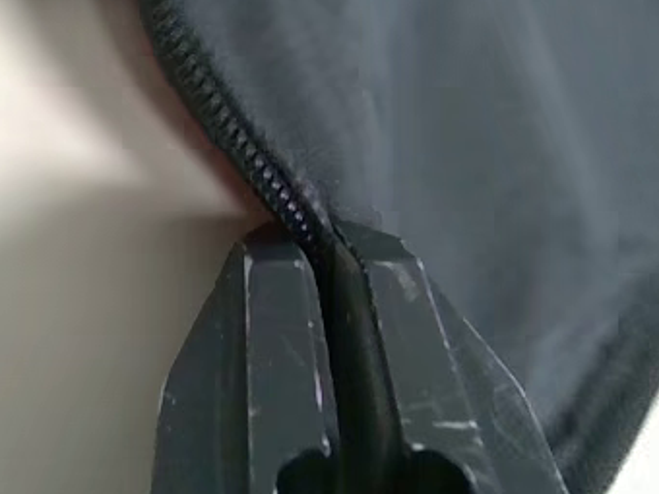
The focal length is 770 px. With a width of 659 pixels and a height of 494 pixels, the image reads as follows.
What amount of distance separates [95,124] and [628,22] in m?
0.179

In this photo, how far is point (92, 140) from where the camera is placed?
0.325 ft

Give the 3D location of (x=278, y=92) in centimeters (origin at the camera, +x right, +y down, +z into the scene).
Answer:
(-0.7, -2.1, 10.0)

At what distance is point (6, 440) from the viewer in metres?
0.082

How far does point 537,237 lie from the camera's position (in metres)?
0.156

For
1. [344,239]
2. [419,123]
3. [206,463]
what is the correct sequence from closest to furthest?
[206,463]
[344,239]
[419,123]

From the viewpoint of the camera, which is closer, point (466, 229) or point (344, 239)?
point (344, 239)

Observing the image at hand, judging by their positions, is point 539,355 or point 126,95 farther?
point 539,355

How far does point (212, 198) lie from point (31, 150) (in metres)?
0.028

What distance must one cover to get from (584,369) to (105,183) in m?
0.103

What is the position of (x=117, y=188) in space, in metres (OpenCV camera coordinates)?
(-0.029, -0.008, 0.100)

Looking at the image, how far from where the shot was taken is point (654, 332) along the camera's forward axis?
0.176 metres

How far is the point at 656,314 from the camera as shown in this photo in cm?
18.0

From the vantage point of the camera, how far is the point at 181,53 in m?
0.088

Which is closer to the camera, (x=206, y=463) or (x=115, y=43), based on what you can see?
(x=206, y=463)

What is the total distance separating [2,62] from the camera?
93mm

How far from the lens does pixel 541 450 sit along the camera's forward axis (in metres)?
0.066

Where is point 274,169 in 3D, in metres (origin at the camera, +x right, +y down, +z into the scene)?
(-0.007, -0.009, 0.089)

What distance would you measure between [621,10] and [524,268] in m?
0.113

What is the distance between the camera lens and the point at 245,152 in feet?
0.289

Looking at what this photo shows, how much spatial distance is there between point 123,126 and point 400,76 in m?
0.053

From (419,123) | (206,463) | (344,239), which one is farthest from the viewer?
(419,123)
